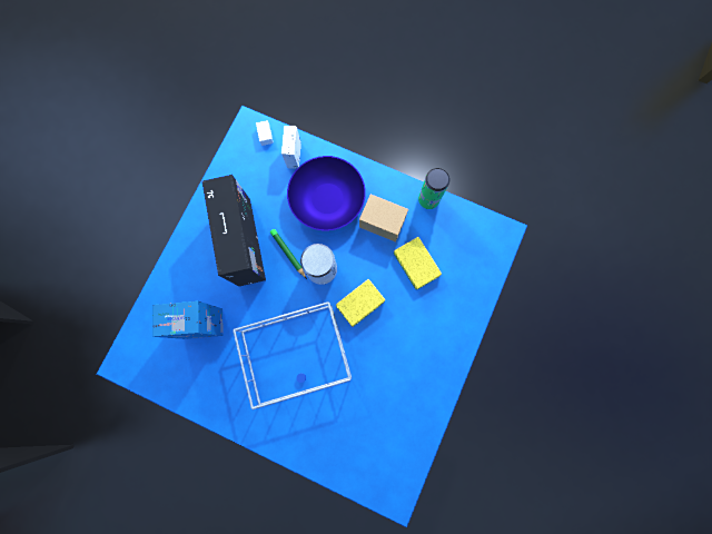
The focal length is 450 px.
[request] What distance separates the sponge @ column 417, row 263 from the block @ column 264, row 132, in centimetres? Number only.
[reply] 49.5
[request] What distance separates the box @ column 290, row 147 from point column 416, row 268, in centimetres? Number only.
[reply] 40.4
[request] What distance separates point column 333, row 259 from point column 612, row 287, in centimetres? Number only.
[reply] 146.9
[request] What distance separates point column 335, row 438 from point column 623, row 39, in centimetres? Number only.
[reply] 224.1
